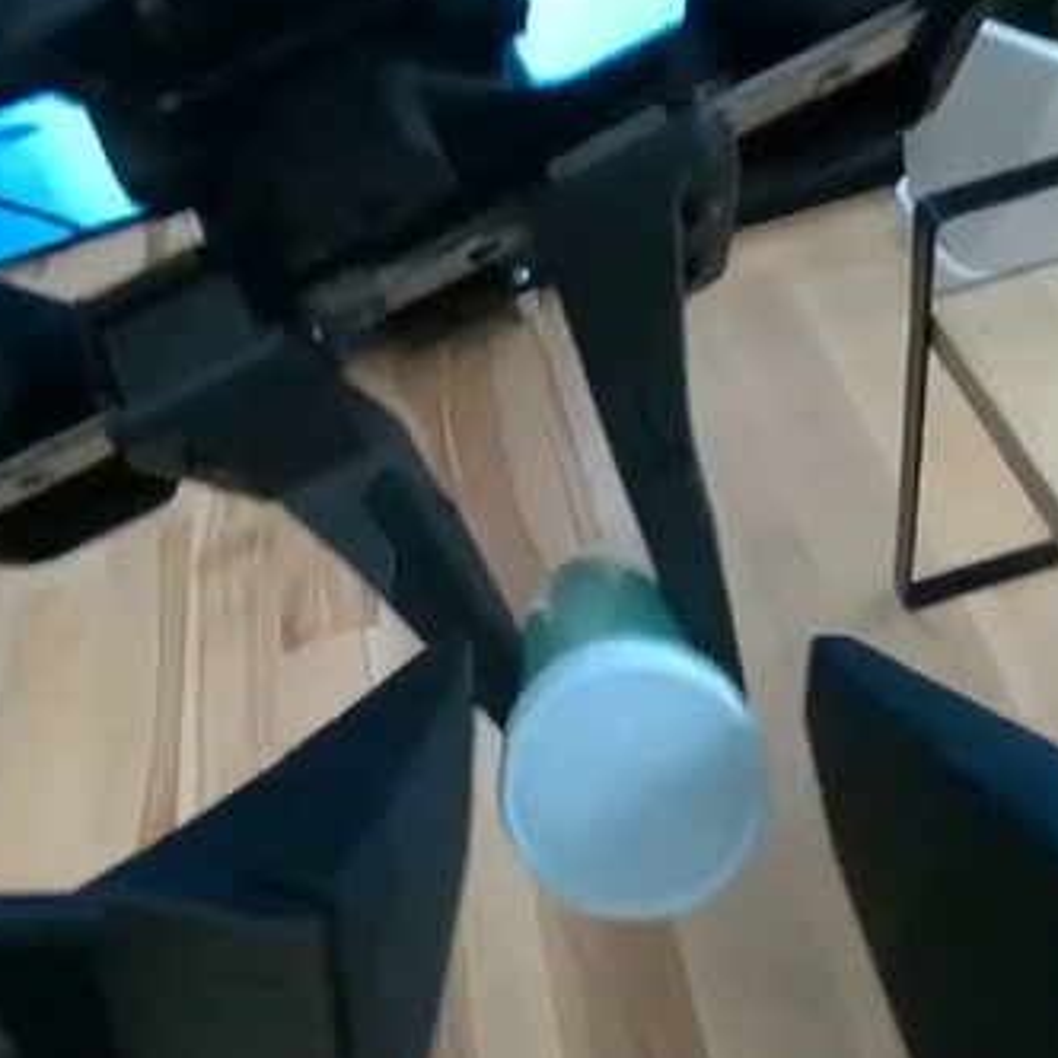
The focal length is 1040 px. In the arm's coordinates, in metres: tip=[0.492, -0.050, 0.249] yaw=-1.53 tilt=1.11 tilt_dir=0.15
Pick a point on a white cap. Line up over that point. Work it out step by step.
White cap: at (629, 772)
Spot straight below the gripper: (659, 676)
Error right in the picture ≈ -0.004 m
Error up in the picture ≈ -0.010 m
Picture right, in the arm's axes = (cos(yaw), sin(yaw)) = (cos(-1.53), sin(-1.53)) = (0.041, -0.999)
Picture up, in the arm's axes = (-sin(yaw), cos(yaw)) = (0.999, 0.041)
Move = error right * picture right + error up * picture up = -0.004 * (0.041, -0.999) + (-0.010) * (0.999, 0.041) = (-0.010, 0.004) m
New position = tip + move = (0.492, -0.050) + (-0.010, 0.004) = (0.482, -0.046) m
Distance to move = sqrt((-0.010)^2 + 0.004^2) = 0.011 m
Lined up already (within 0.02 m)? 0.011 < 0.02, so yes
